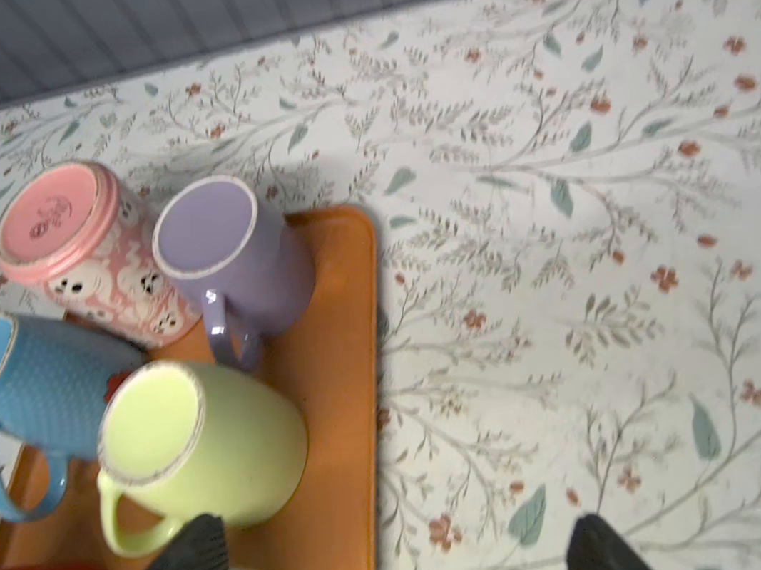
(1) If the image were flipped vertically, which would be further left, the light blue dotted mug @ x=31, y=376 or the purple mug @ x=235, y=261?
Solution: the light blue dotted mug
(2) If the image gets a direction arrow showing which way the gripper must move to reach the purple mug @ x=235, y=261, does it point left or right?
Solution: left
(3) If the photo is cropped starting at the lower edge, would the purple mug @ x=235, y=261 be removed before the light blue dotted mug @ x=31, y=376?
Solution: no
